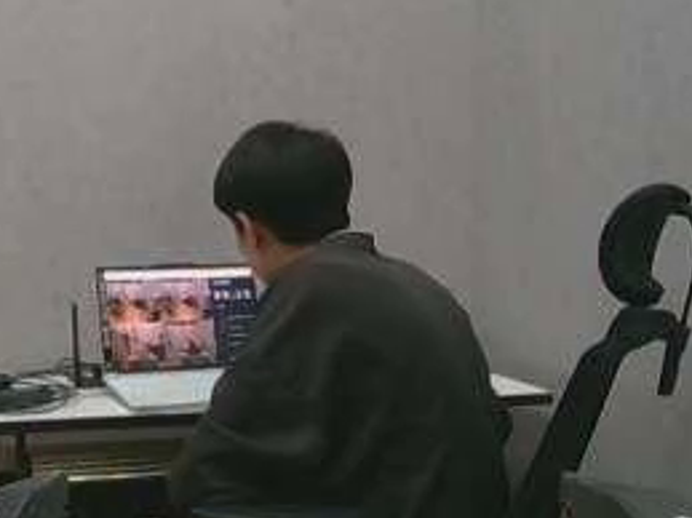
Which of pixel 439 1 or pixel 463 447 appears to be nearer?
pixel 463 447

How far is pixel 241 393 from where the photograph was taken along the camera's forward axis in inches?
53.84

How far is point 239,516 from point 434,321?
0.374m

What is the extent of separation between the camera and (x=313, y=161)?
151.8 centimetres

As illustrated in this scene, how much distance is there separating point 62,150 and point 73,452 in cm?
74.8

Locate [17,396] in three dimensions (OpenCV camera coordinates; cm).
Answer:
(-60.3, 25.1, 187.7)

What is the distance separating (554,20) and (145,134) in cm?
92.2

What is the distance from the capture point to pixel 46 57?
2.274 metres

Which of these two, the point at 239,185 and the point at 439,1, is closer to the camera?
the point at 239,185

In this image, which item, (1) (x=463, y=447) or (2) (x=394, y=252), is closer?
(1) (x=463, y=447)

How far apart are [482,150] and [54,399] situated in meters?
1.183

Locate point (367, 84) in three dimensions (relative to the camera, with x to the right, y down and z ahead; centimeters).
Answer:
(4.7, -41.9, 250.6)

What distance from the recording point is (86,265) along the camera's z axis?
2.319 metres

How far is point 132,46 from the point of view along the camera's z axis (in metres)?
2.332

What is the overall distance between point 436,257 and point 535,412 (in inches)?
19.02

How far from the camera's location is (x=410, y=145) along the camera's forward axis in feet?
8.352

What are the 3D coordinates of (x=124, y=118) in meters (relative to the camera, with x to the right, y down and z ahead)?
(-0.502, -0.318, 2.331)

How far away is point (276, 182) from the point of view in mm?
1504

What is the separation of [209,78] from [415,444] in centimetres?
125.9

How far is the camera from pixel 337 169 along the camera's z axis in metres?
1.543

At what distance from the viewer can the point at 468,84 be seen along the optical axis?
258.6cm
